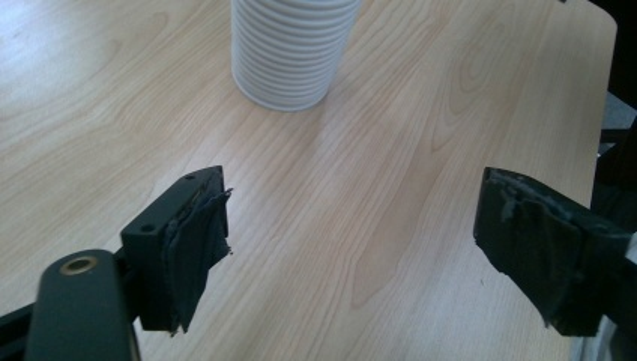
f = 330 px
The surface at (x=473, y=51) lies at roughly 12 in from the camera.
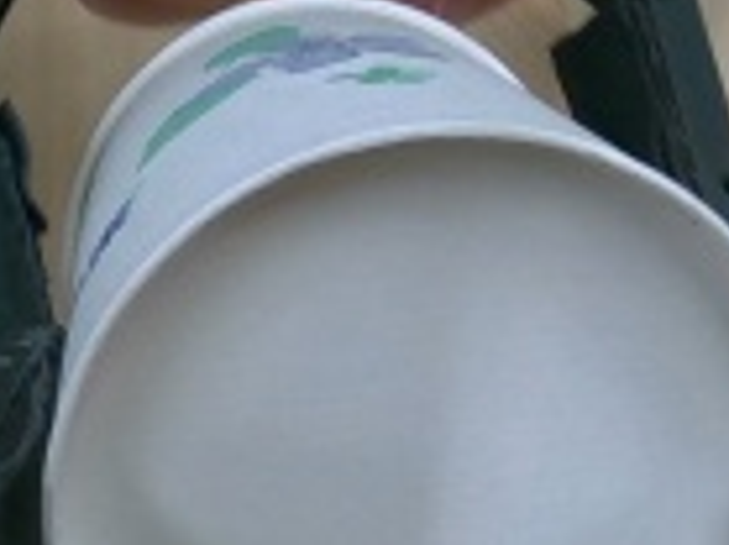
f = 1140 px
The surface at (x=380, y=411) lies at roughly 3 in from the camera.
